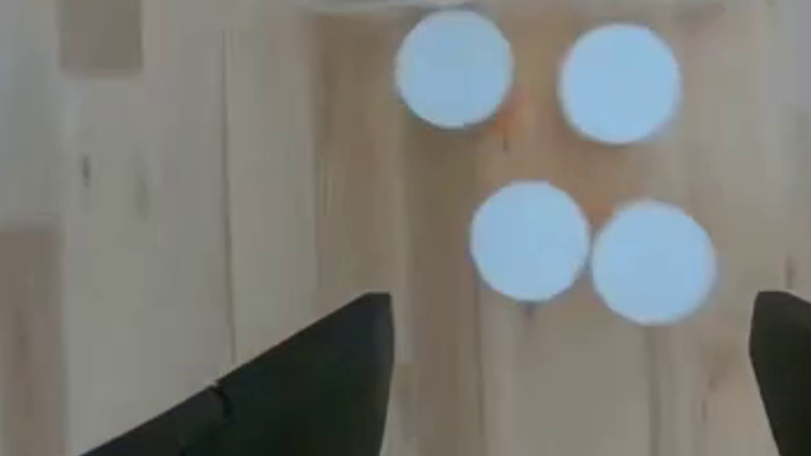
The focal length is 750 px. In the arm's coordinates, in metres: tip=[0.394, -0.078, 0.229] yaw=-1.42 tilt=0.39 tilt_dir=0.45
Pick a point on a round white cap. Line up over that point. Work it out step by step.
Round white cap: pixel (529, 230)
Where the gripper would land: (588, 246)
Gap right in the image ~ -0.022 m
Gap up in the image ~ 0.005 m
Image right, in the arm's axes = (cos(yaw), sin(yaw)) = (cos(-1.42), sin(-1.42)) = (0.150, -0.989)
Image up, in the arm's axes = (-sin(yaw), cos(yaw)) = (0.989, 0.150)
Move = gap right * image right + gap up * image up = -0.022 * (0.150, -0.989) + 0.005 * (0.989, 0.150) = (0.002, 0.023) m
Target = tip + move = (0.394, -0.078) + (0.002, 0.023) = (0.396, -0.055) m
Distance to move = sqrt(0.002**2 + 0.023**2) = 0.023 m
Lined up before the move (within 0.02 m)? 0.023 >= 0.02, so no
